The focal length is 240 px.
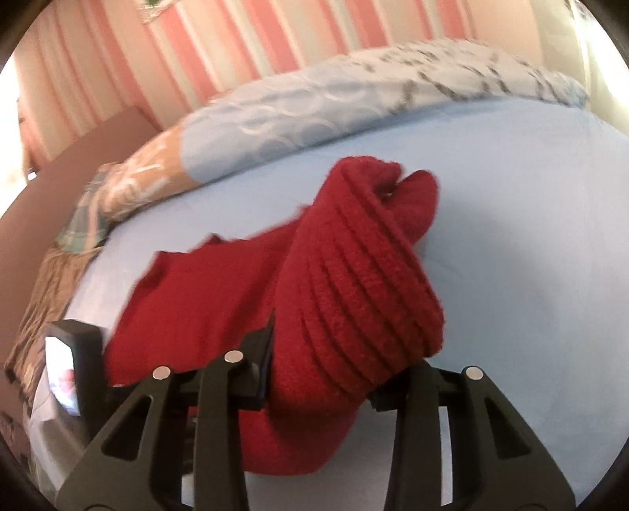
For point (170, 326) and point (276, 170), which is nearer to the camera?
point (170, 326)

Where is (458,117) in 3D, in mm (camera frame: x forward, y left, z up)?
(378, -295, 274)

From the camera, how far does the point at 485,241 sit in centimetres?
19.3

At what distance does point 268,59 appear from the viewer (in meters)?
1.041

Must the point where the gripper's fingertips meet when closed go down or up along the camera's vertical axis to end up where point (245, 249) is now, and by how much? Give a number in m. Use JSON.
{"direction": "up", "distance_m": 0.039}

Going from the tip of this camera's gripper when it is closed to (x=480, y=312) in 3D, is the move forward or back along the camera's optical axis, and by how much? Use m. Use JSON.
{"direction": "forward", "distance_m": 0.025}

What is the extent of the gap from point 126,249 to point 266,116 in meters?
0.509

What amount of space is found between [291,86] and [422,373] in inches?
22.72

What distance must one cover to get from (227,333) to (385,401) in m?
0.166

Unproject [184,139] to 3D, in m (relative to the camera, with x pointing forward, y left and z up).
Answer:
(0.530, 0.344, 0.298)

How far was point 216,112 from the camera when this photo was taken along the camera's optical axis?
1.684 feet

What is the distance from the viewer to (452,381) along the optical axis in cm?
6.8

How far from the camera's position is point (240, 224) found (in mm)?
366

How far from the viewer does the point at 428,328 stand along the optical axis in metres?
0.064

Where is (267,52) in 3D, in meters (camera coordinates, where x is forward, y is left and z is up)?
(1.007, 0.266, 1.115)

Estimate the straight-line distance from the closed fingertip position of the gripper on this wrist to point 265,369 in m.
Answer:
0.056

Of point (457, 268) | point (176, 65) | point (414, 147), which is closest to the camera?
point (457, 268)

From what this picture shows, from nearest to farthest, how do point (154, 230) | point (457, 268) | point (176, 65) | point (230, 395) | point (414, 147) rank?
point (230, 395)
point (457, 268)
point (414, 147)
point (154, 230)
point (176, 65)

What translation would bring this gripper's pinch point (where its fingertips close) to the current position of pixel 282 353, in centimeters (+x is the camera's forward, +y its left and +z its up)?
(-5.2, 1.2, 0.1)

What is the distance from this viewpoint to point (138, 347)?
8.52 inches

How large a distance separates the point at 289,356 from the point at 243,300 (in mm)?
154

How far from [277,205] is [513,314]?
0.329 m

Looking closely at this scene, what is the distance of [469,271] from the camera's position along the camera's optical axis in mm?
182

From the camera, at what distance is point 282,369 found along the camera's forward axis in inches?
2.94

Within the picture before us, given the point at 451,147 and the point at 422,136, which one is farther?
the point at 422,136

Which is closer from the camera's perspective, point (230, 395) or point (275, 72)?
point (230, 395)

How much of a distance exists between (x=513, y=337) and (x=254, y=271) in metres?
0.243
